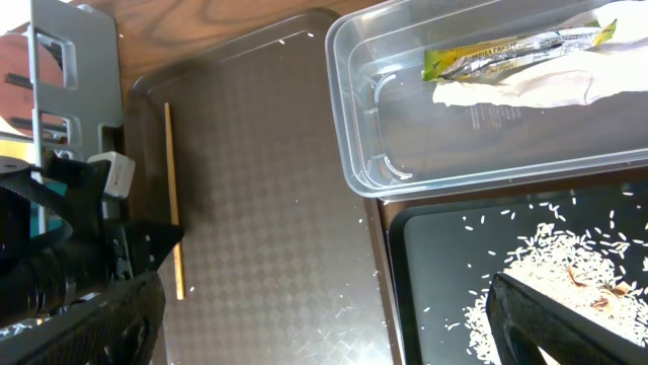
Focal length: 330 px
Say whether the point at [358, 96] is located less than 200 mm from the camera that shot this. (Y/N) N
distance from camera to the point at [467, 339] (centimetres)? 28.8 cm
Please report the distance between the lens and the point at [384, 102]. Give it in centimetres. 31.9 cm
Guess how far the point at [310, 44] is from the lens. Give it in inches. 13.8 in
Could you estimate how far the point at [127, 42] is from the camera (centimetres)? 44.3 cm
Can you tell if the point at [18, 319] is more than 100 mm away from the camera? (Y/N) Y
